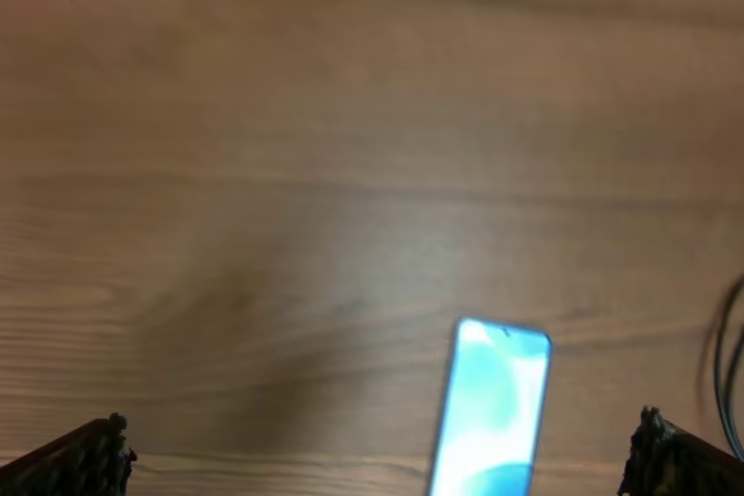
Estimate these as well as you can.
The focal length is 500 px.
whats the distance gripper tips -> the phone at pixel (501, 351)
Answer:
approx. 30.6 cm
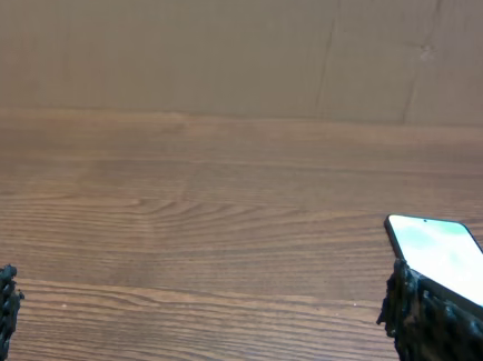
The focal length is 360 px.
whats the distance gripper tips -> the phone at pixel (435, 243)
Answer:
approx. 33.9 cm
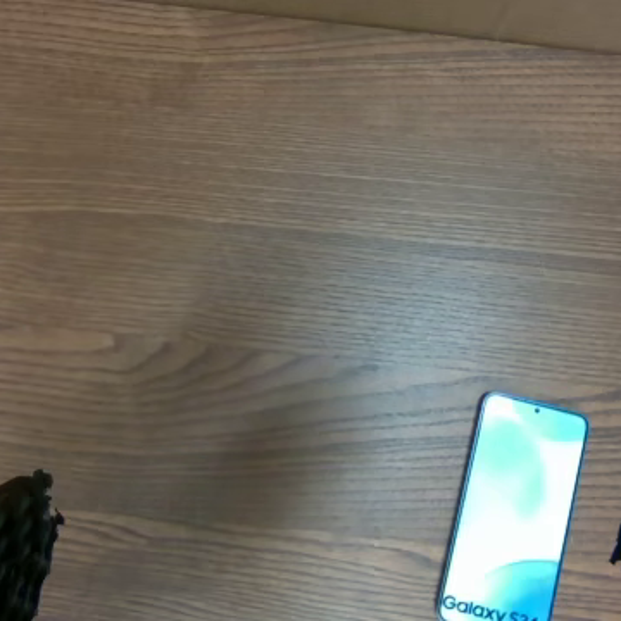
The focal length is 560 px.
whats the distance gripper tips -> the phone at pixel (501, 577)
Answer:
approx. 33.8 cm
